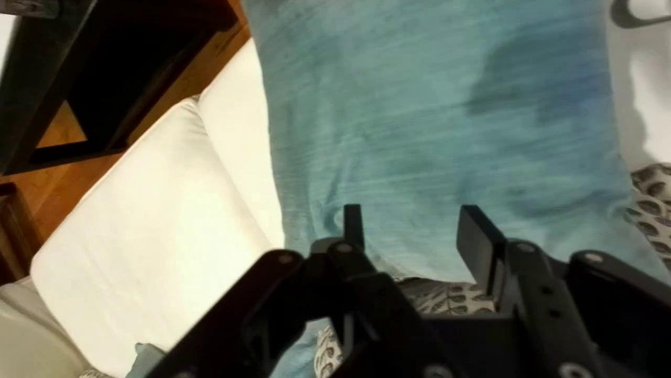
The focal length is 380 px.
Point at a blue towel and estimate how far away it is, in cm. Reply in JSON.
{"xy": [419, 130], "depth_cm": 30.2}
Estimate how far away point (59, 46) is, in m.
0.874
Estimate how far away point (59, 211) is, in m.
1.851
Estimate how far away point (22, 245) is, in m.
2.117
